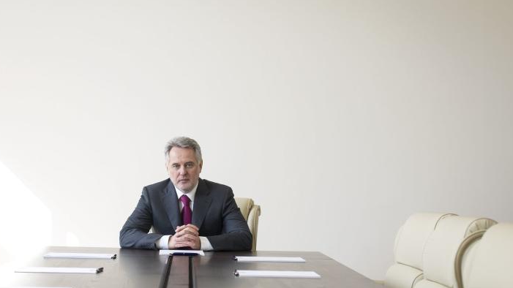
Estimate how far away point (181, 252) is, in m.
3.711
